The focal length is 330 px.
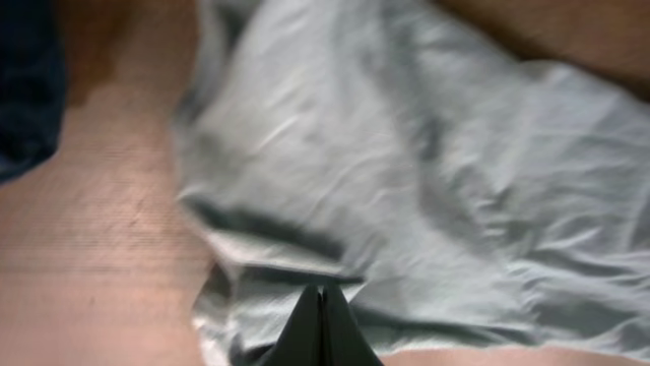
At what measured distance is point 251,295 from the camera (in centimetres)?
14.3

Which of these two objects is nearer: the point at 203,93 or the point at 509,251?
the point at 203,93

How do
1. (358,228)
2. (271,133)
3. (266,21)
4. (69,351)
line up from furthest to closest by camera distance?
(69,351)
(358,228)
(271,133)
(266,21)

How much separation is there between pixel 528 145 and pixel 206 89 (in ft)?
0.464

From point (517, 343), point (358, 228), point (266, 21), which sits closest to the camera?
point (266, 21)

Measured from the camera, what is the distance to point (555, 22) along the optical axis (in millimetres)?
112

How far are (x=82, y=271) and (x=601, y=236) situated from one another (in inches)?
11.21

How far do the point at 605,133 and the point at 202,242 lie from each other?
20.2cm

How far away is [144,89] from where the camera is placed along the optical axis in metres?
0.124

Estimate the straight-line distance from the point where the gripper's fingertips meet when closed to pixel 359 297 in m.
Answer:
0.077

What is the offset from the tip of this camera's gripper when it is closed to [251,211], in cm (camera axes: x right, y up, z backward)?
(-3.4, 2.1, -5.6)

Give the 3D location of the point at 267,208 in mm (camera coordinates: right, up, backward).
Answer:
(-27, -12, -151)

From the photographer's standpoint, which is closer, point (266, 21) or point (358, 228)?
point (266, 21)

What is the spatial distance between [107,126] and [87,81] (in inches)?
0.73

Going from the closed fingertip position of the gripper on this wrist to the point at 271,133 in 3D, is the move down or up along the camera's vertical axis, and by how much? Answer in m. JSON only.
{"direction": "up", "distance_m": 0.054}

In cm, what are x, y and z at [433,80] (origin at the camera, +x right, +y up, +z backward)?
(4.2, 4.1, -13.0)

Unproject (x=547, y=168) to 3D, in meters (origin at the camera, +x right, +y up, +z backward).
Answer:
(0.106, 0.007, -0.156)

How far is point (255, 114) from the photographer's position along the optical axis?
131 millimetres

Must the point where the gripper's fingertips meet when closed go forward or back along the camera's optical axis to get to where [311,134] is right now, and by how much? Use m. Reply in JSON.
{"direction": "forward", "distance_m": 0.041}

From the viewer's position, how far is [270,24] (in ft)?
0.367

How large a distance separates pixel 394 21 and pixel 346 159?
5.6 centimetres

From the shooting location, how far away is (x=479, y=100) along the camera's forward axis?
13.4 centimetres

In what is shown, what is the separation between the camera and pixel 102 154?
14.1 centimetres

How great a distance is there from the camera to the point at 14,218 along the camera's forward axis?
0.161 metres

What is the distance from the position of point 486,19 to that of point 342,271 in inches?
4.75

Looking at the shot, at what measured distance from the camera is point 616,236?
0.172m

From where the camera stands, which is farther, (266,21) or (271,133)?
(271,133)
